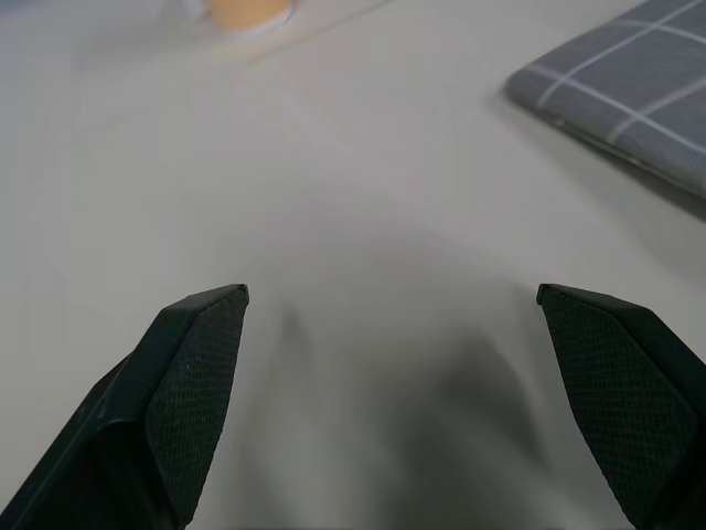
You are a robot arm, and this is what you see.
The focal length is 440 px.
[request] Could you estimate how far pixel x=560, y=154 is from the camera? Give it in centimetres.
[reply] 15.8 centimetres
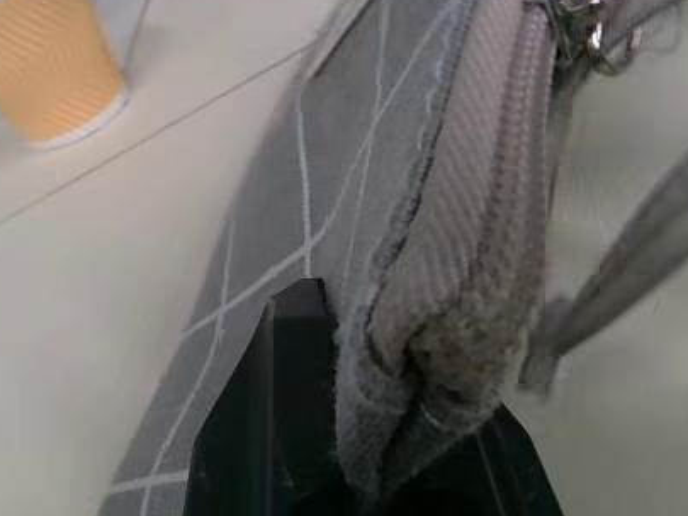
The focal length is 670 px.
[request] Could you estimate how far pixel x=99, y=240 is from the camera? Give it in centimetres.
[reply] 22.7 centimetres
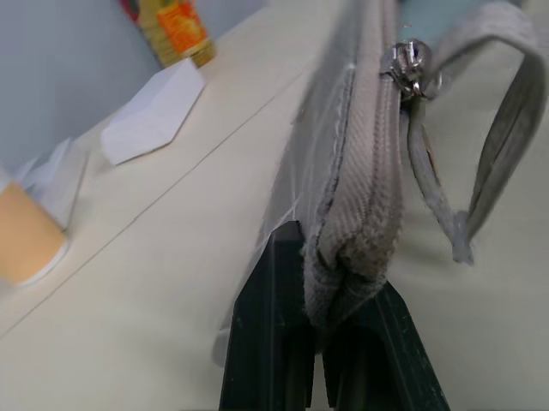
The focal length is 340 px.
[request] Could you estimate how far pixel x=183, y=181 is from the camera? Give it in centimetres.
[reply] 29.3 centimetres
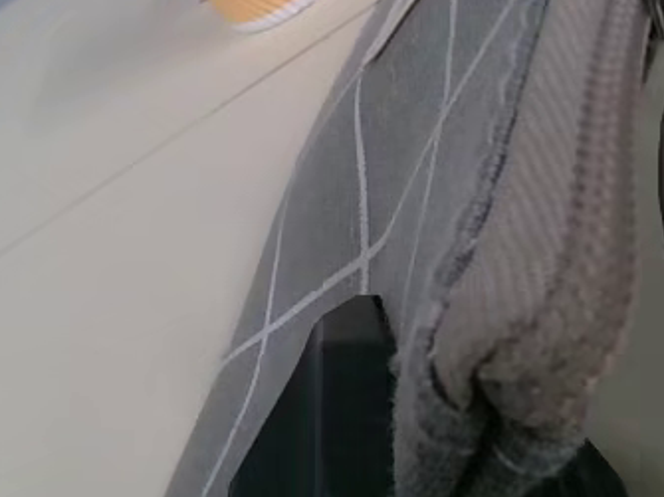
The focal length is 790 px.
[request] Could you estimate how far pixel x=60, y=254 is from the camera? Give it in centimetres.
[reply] 26.3 centimetres
